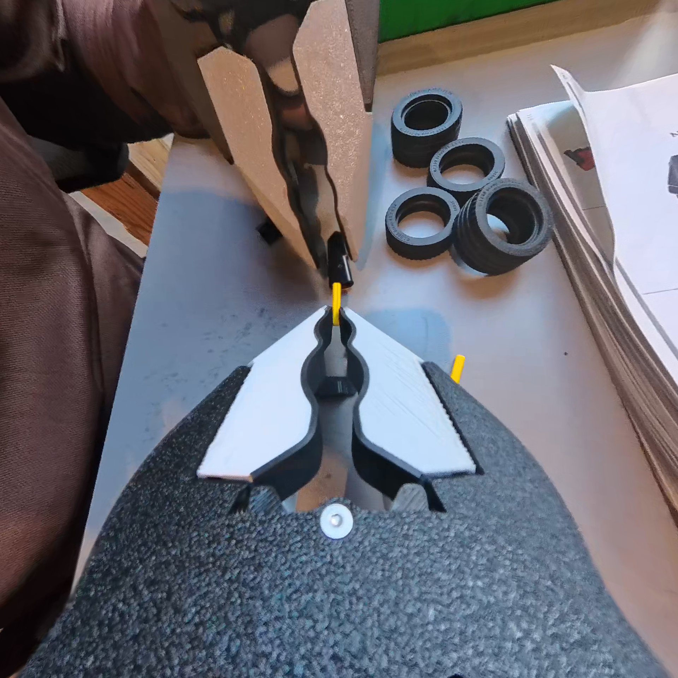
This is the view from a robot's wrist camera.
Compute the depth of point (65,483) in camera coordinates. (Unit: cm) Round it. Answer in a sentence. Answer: The distance between the camera and point (65,483) comes out to 17cm.
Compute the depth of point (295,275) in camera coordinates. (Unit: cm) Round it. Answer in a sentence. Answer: The distance between the camera and point (295,275) comes out to 19cm.
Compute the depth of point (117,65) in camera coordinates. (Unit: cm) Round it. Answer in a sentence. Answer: The distance between the camera and point (117,65) comes out to 23cm.
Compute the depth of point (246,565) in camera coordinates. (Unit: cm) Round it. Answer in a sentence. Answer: The distance between the camera and point (246,565) comes out to 5cm.
